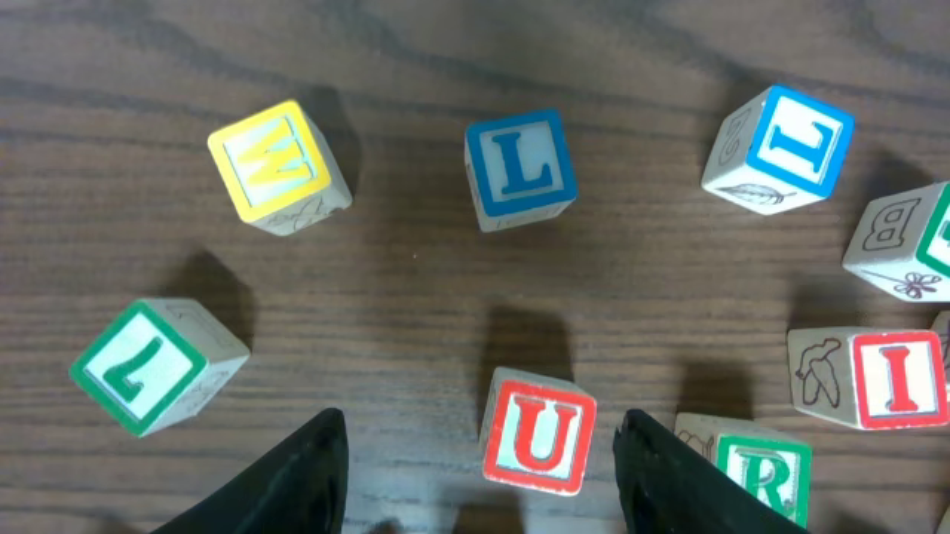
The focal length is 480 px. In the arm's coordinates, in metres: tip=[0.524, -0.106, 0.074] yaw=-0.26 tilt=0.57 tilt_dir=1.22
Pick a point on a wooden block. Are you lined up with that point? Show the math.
Wooden block: pixel (780, 149)
Going straight down, the gripper lands at: (462, 385)
Gap right in the image ≈ 0.100 m
Gap up in the image ≈ 0.079 m
Image right, in the arm's axes = (cos(yaw), sin(yaw)) = (cos(-0.26), sin(-0.26)) = (0.966, -0.257)
Image up, in the arm's axes = (-sin(yaw), cos(yaw)) = (0.257, 0.966)
Move = gap right · image right + gap up · image up = 0.100 · (0.966, -0.257) + 0.079 · (0.257, 0.966) = (0.117, 0.051) m
New position = tip + move = (0.524, -0.106) + (0.117, 0.051) = (0.641, -0.055) m
Length of the move = √(0.117² + 0.051²) = 0.128 m
Lined up (within 0.02 m)? 0.128 ≥ 0.02, so no
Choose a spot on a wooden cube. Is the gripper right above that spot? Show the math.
Wooden cube: pixel (520, 169)
Going straight down, the gripper lands at: (462, 385)
Gap right in the image ≈ 0.015 m
Gap up in the image ≈ 0.070 m
Image right, in the arm's axes = (cos(yaw), sin(yaw)) = (cos(-0.26), sin(-0.26)) = (0.966, -0.257)
Image up, in the arm's axes = (-sin(yaw), cos(yaw)) = (0.257, 0.966)
Move = gap right · image right + gap up · image up = 0.015 · (0.966, -0.257) + 0.070 · (0.257, 0.966) = (0.032, 0.064) m
New position = tip + move = (0.524, -0.106) + (0.032, 0.064) = (0.556, -0.042) m
Length of the move = √(0.032² + 0.064²) = 0.072 m
Lined up (within 0.02 m)? 0.072 ≥ 0.02, so no
